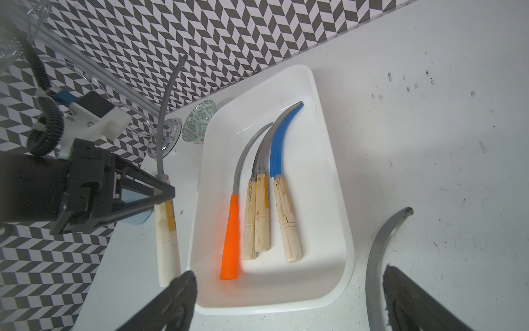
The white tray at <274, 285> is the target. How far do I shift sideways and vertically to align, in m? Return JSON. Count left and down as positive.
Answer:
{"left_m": 0.004, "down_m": 0.165}
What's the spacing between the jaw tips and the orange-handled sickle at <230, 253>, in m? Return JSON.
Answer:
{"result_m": 0.245}
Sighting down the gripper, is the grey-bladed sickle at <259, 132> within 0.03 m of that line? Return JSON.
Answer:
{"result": false}
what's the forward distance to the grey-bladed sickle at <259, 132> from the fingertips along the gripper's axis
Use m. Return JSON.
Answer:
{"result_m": 0.338}
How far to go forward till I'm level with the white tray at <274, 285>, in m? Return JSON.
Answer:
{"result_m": 0.105}
